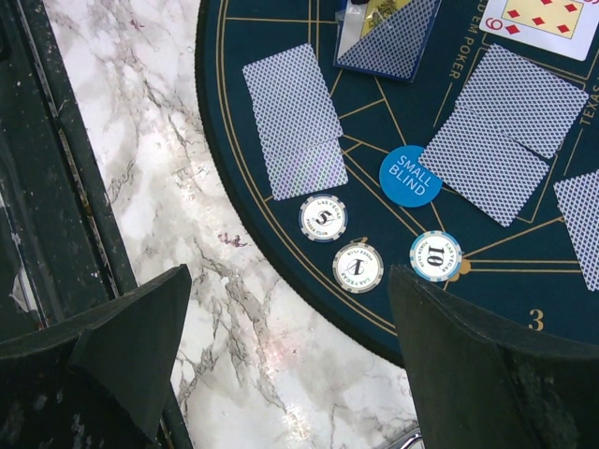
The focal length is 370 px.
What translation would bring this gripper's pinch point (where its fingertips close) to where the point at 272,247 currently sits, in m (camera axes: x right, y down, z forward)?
(-0.018, -0.003, 0.152)

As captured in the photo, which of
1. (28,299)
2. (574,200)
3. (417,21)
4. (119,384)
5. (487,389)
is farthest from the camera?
(28,299)

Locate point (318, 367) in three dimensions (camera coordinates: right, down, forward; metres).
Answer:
(0.013, 0.113, 0.294)

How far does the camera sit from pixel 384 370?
0.290m

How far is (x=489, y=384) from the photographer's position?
6.9 centimetres

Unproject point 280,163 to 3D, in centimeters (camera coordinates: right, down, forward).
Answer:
(-1.8, -5.3, 30.6)

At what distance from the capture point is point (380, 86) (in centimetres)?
30.6

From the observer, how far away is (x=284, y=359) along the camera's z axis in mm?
297

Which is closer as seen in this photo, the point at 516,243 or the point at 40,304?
the point at 516,243

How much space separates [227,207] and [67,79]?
0.650 feet

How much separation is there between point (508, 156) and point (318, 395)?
0.802 feet

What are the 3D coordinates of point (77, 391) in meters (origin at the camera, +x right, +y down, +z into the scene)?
(-0.047, 0.035, 0.076)

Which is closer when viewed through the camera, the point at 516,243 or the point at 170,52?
the point at 516,243

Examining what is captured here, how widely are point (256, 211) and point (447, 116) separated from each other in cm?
17.6

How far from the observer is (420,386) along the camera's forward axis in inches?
4.35

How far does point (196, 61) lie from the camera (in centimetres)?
32.3

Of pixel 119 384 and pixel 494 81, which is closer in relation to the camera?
pixel 119 384

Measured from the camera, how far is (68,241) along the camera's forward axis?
1.055 feet

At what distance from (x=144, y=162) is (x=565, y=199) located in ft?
1.148

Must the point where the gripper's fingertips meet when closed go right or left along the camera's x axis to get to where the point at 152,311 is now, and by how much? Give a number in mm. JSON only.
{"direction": "left", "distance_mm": 41}

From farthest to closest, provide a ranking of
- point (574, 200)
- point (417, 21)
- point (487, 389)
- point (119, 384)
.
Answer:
point (574, 200) > point (417, 21) > point (119, 384) > point (487, 389)

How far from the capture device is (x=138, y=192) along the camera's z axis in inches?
12.58

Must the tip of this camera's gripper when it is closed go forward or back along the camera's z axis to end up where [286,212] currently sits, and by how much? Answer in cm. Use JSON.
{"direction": "forward", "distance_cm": 15.3}

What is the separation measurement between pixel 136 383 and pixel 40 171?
0.311 m

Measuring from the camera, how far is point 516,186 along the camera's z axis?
289 mm

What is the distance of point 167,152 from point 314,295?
0.177 metres

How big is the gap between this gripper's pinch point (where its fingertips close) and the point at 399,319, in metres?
0.046
